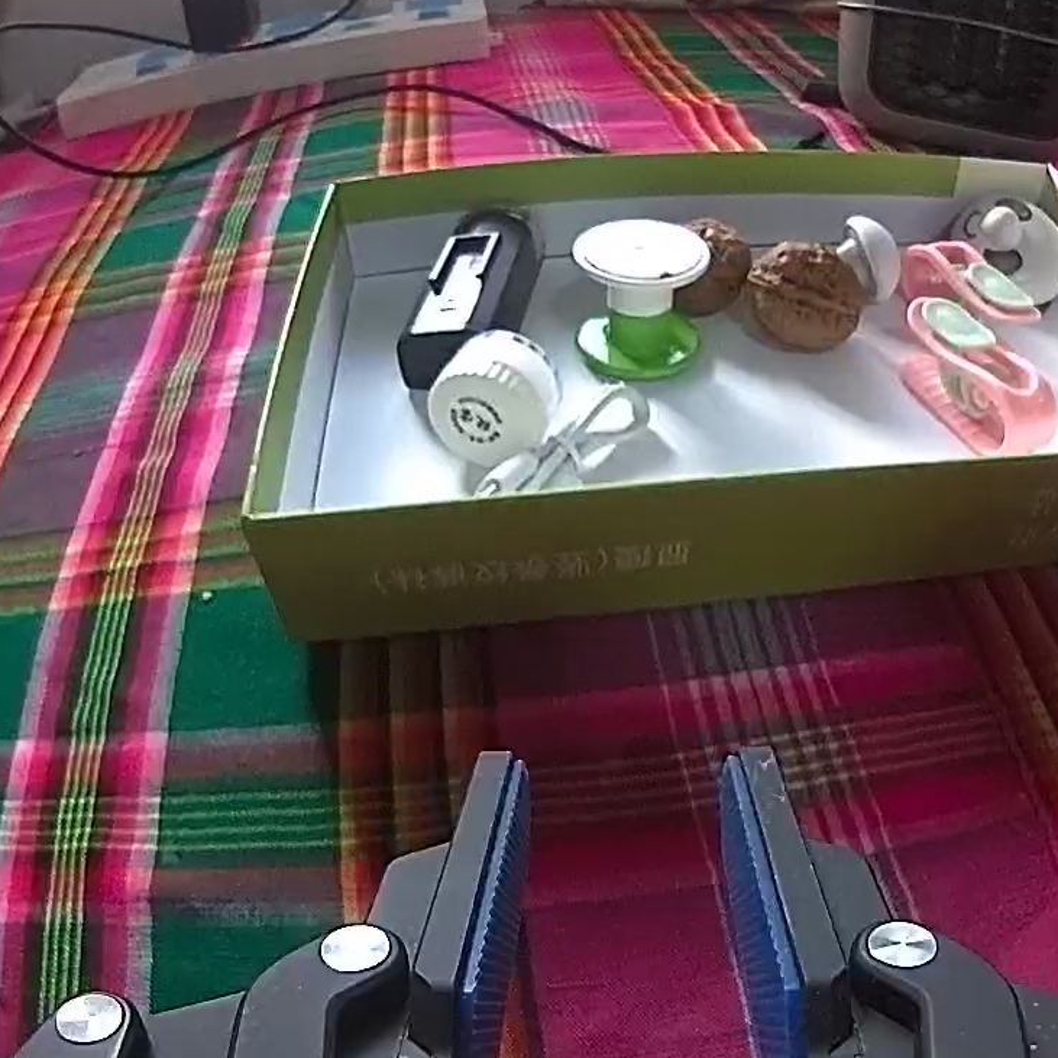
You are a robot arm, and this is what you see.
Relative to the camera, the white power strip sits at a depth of 414mm.
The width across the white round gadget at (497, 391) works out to 26mm.
